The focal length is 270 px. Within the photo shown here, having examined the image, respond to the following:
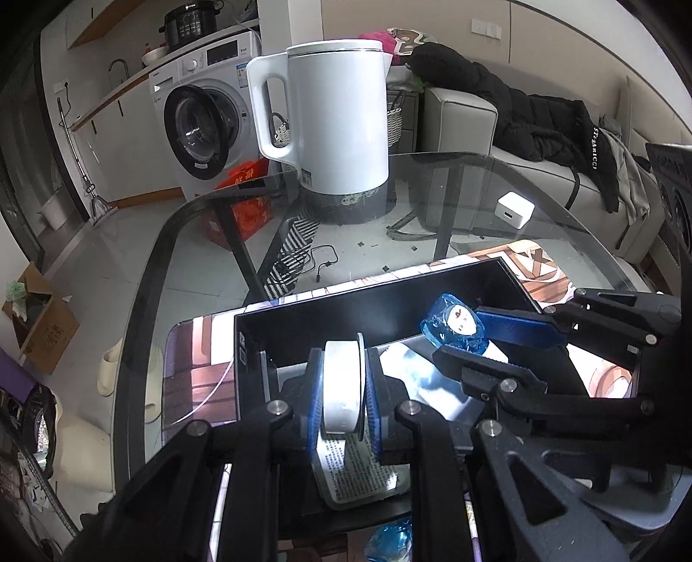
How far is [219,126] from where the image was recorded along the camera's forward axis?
31.91 inches

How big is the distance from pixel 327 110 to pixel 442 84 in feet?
2.72

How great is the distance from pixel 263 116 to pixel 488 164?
0.44 meters

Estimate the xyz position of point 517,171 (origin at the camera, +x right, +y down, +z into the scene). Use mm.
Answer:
(364, -245, 433)

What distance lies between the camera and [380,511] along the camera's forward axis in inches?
4.37

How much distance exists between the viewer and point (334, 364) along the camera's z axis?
107mm

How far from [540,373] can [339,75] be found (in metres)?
0.35

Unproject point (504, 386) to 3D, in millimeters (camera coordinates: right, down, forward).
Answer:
(62, 38, 85)

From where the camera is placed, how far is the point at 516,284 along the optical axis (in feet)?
0.48

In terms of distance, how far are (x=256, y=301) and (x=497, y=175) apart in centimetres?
47.7

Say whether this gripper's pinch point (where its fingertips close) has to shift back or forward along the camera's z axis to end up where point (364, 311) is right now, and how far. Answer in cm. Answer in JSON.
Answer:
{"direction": "forward", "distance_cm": 3.2}

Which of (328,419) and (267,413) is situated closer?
(267,413)

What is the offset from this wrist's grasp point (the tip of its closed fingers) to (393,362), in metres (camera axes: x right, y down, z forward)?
(0.036, 0.018, 0.053)

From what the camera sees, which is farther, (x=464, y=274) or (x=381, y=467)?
(x=464, y=274)

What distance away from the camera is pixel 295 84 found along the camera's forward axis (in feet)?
0.86

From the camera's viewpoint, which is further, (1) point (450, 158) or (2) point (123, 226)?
(2) point (123, 226)

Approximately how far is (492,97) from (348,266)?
3.102 ft

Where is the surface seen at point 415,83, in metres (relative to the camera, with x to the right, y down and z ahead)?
(0.300, -0.865, 0.851)

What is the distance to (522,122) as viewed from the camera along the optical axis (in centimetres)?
69.0

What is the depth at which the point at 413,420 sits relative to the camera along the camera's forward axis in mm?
68

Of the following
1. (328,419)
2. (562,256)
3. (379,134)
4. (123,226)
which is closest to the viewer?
(328,419)

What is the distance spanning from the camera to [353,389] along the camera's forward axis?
10.1 cm

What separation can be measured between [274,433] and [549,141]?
116.0 cm

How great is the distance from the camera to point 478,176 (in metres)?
0.41

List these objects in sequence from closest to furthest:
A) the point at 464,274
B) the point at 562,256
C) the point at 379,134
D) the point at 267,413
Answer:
the point at 267,413
the point at 464,274
the point at 562,256
the point at 379,134

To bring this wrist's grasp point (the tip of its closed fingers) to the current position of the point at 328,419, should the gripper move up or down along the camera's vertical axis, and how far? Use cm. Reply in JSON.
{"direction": "down", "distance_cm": 2.0}

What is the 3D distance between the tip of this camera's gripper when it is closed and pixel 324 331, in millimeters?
40
